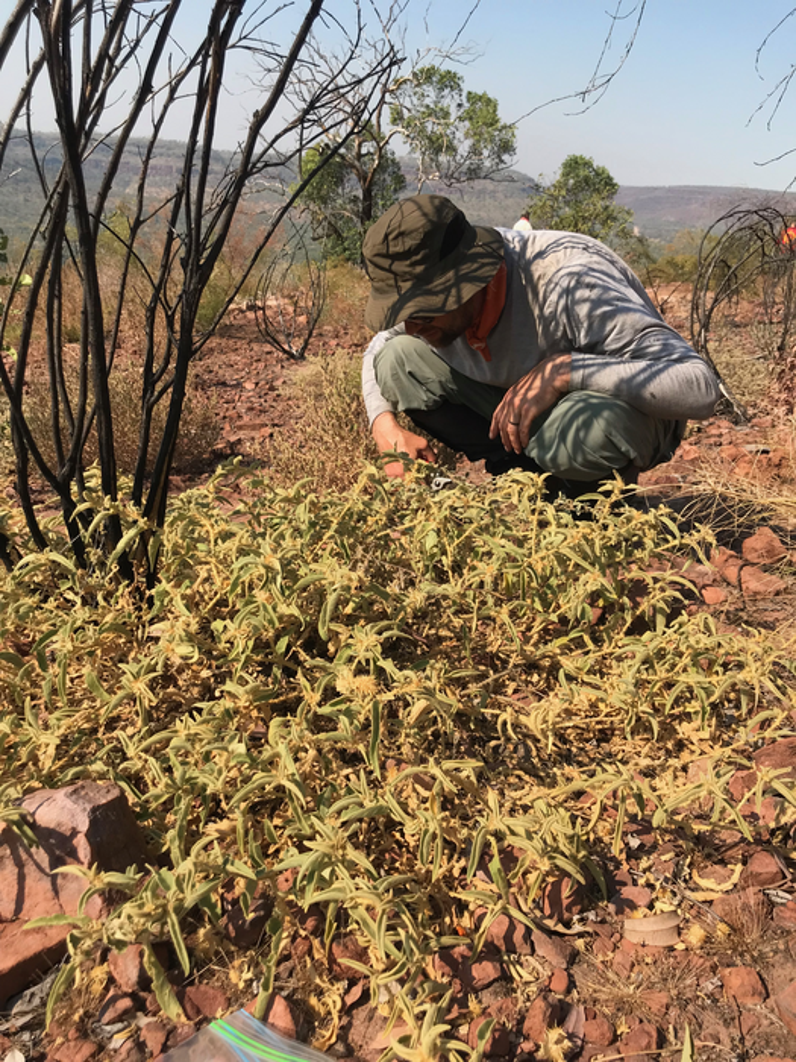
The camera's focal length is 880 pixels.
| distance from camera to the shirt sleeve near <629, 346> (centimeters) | 149.3 |
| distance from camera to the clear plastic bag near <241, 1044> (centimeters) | 83.2 |
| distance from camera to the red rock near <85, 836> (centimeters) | 89.0 |
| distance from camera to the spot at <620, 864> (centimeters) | 99.2 |
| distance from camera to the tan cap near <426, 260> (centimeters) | 145.5 |
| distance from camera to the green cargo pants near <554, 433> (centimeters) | 152.0 |
